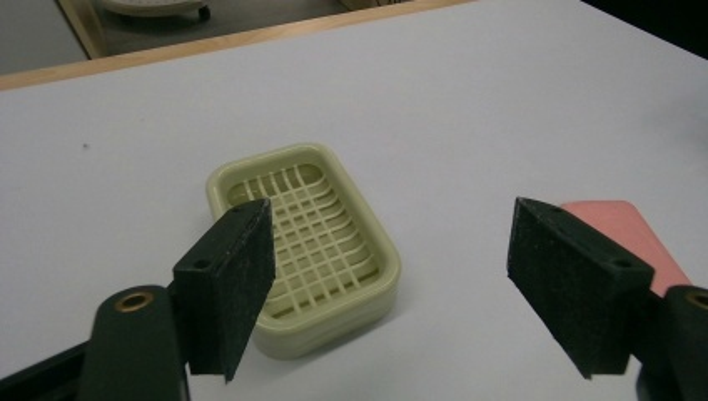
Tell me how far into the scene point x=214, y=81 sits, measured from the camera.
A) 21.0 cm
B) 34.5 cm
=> B)
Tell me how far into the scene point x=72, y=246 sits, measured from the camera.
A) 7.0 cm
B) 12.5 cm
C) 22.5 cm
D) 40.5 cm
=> C)
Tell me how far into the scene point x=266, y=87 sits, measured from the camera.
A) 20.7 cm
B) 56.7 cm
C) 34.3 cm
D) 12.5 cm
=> C)
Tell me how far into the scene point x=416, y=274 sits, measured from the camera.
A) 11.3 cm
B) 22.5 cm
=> B)
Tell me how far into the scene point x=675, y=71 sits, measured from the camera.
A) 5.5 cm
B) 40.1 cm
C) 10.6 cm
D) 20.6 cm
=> B)
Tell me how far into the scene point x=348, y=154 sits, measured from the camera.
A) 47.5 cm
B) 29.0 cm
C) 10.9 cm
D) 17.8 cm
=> B)
